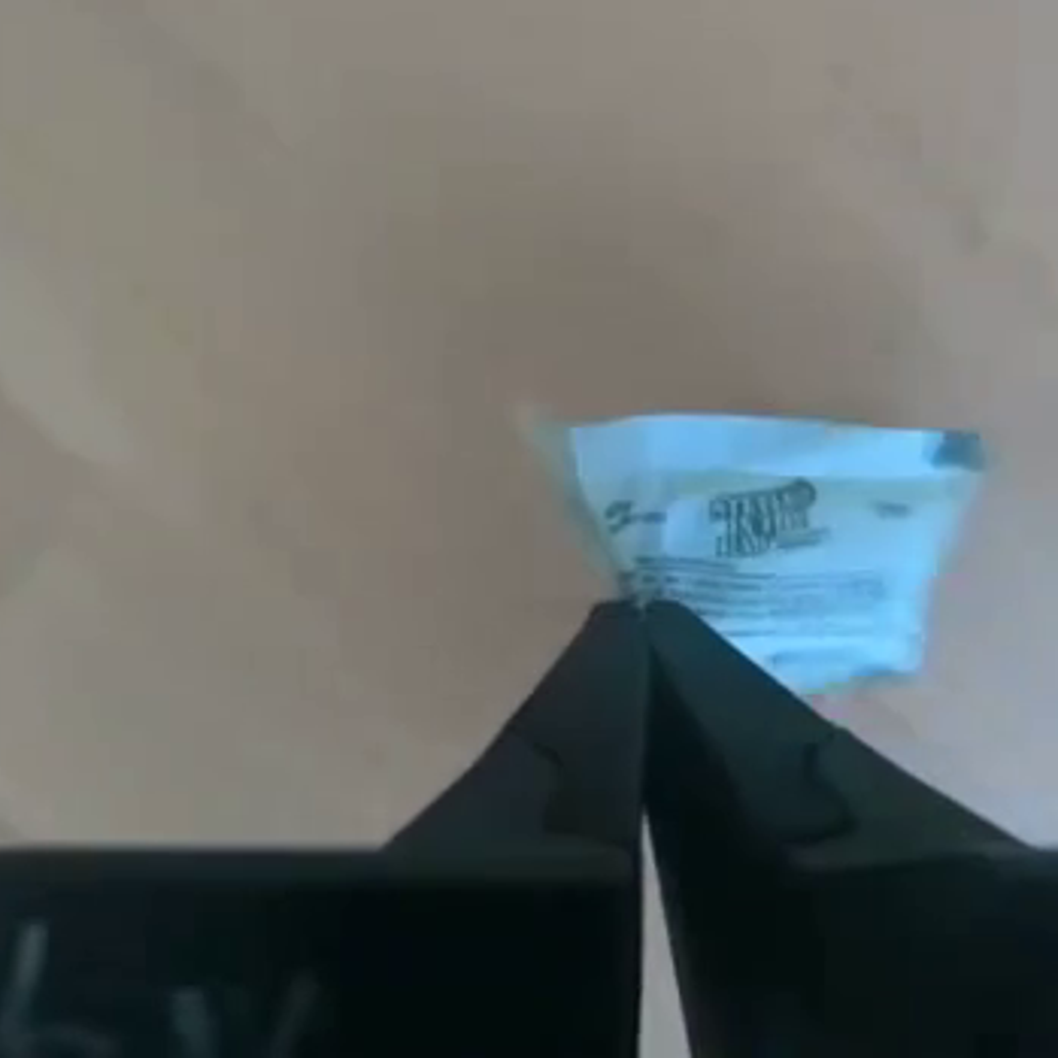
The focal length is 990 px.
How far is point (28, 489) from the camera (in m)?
0.123
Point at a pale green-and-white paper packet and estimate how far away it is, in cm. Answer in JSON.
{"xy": [795, 544], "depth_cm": 11.6}
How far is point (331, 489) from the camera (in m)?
0.122
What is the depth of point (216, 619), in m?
0.126
